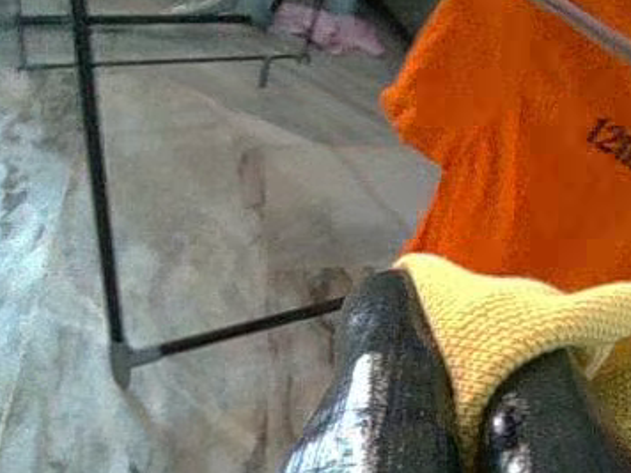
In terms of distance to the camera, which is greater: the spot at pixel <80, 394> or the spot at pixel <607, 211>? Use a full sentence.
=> Of the spot at pixel <80, 394> and the spot at pixel <607, 211>, the one with the larger depth is the spot at pixel <80, 394>.
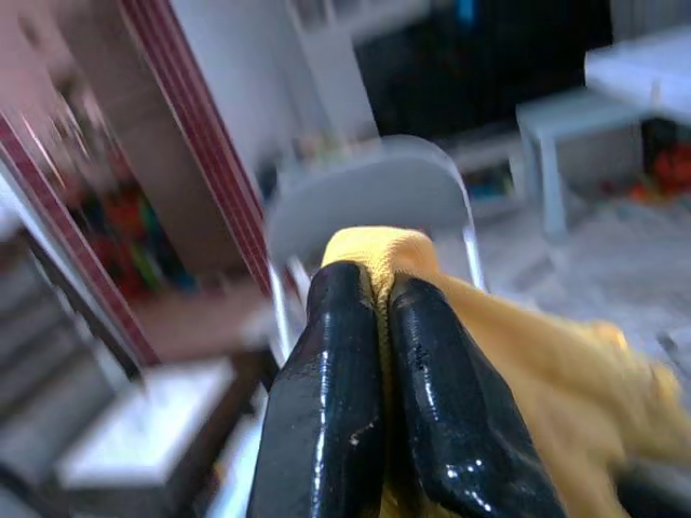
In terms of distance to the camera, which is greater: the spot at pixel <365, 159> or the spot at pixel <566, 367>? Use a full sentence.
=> Of the spot at pixel <365, 159> and the spot at pixel <566, 367>, the one with the larger depth is the spot at pixel <365, 159>.
